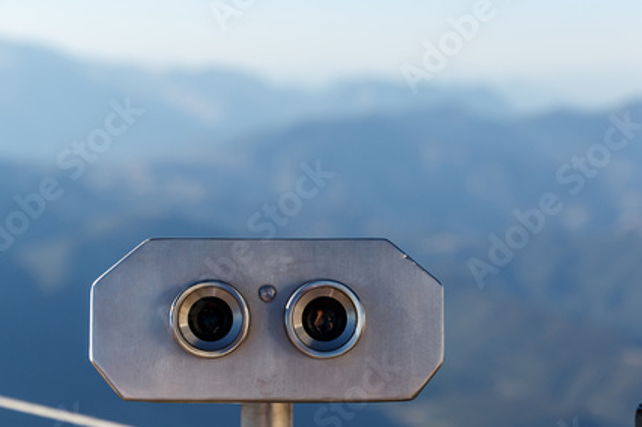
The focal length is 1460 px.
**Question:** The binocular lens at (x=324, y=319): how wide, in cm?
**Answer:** Approximately 4.5 cm

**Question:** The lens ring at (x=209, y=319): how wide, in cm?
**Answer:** Approximately 4.5 cm

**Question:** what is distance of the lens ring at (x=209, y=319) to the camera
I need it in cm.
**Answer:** Approximately 84.7 cm

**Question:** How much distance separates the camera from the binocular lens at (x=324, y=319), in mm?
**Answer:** Approximately 847 mm

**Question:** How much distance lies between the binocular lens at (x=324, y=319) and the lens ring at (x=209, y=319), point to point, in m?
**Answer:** Approximately 0.066 m

